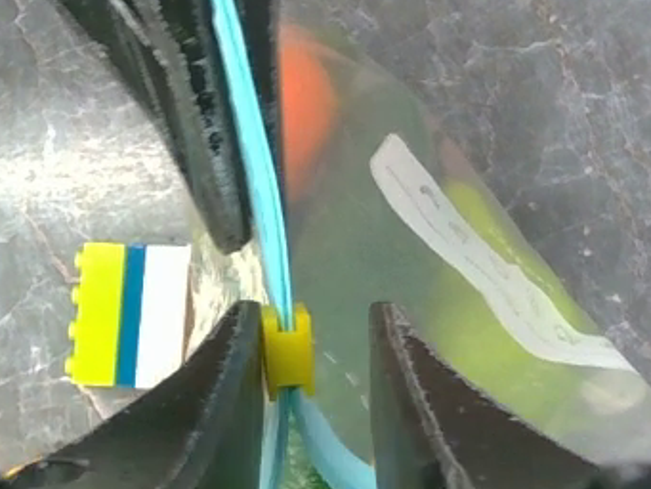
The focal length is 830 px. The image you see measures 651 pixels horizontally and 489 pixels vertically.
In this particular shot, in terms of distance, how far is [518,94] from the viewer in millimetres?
412

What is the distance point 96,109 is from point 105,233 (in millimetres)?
63

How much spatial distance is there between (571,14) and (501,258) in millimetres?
131

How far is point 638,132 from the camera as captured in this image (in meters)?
0.409

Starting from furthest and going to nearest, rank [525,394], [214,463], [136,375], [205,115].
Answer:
[525,394]
[136,375]
[205,115]
[214,463]

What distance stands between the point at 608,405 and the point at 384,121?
0.174 meters

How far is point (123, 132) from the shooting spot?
1.351ft

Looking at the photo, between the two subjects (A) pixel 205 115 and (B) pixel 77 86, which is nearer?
(A) pixel 205 115

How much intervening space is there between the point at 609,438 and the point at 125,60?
1.035 ft

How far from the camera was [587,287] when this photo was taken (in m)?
0.401

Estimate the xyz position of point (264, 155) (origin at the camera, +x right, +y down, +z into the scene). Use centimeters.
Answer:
(-1.0, -1.5, 14.1)

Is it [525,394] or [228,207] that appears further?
[525,394]

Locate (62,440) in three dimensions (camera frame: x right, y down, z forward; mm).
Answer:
(-125, 93, 396)

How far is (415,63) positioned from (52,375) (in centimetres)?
23.5

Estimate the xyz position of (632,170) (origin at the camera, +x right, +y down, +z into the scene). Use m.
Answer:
(0.152, -0.037, 0.407)

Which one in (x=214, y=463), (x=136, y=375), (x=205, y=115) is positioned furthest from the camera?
(x=136, y=375)

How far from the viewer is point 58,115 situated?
413 millimetres

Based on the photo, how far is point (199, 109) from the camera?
0.453 feet

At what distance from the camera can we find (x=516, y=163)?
0.408m

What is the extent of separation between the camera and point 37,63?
41.7 centimetres

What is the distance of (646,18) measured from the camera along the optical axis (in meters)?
0.416

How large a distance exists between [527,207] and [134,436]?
1.126ft
